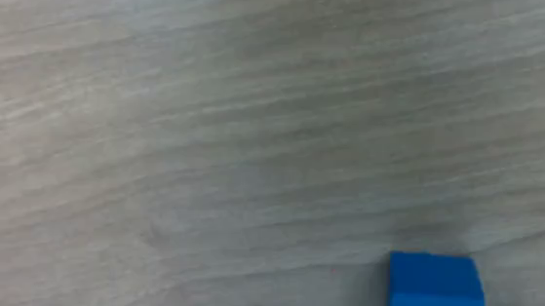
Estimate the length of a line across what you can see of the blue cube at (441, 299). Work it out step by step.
Real span ≈ 2.5 cm
Opposite edges: (388, 299), (484, 299)
Apparent span = 484 − 388 = 96 px
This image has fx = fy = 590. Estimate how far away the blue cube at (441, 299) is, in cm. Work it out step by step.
Distance = focal length × real span ÷ apparent span = 590 × 2.5 ÷ 96 = 15.4 cm
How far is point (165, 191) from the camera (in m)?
0.192
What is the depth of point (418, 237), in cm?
18.6
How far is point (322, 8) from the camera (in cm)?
17.5
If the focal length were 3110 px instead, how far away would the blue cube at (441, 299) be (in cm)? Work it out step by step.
Distance = focal length × real span ÷ apparent span = 3110 × 2.5 ÷ 96 = 81.0 cm
